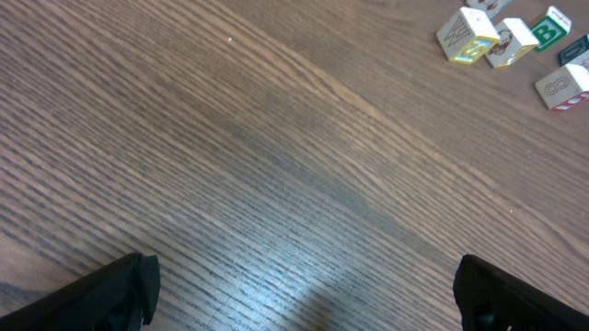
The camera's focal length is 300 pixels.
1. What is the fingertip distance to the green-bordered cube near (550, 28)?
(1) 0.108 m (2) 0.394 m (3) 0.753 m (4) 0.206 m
(2)
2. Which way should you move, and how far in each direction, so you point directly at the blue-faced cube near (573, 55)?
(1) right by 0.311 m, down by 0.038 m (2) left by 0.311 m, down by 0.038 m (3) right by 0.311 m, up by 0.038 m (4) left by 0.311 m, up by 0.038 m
(3)
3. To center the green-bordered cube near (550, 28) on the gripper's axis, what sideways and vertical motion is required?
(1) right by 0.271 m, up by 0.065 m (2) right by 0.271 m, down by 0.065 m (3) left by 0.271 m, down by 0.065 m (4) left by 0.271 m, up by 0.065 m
(1)
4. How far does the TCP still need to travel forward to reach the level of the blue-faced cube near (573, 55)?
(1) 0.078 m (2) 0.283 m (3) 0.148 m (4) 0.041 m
(2)
